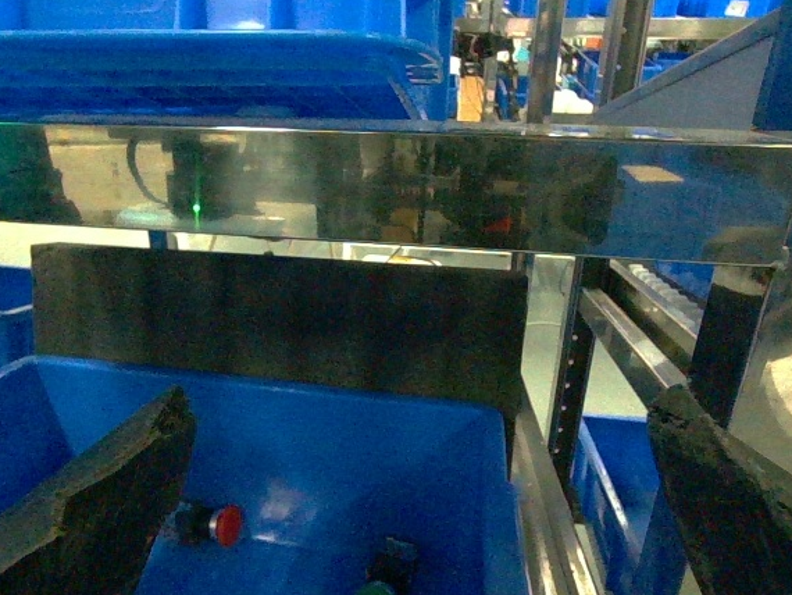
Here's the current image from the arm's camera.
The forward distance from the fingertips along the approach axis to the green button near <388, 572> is 0.213 m.
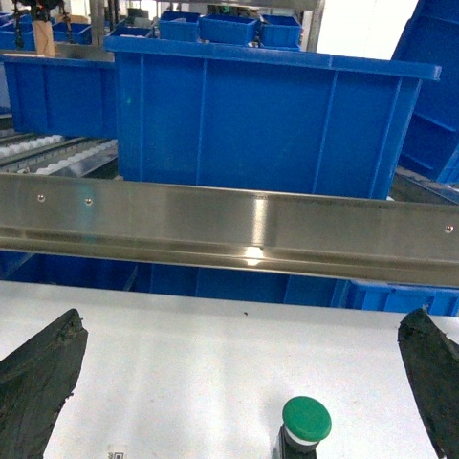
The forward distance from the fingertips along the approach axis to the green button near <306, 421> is 0.107 m.
